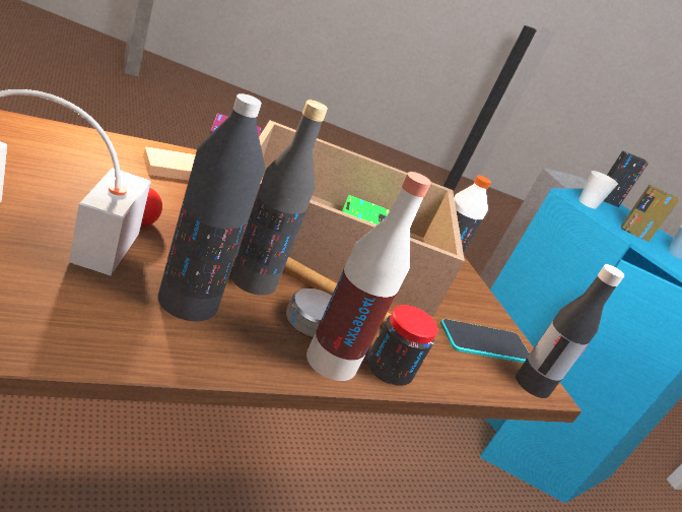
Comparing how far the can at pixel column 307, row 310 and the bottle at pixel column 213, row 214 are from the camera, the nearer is the bottle.
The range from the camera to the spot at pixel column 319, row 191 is 132 cm.
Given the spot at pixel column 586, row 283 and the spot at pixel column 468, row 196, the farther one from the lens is the spot at pixel column 586, row 283.
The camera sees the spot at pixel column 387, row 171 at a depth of 129 cm.
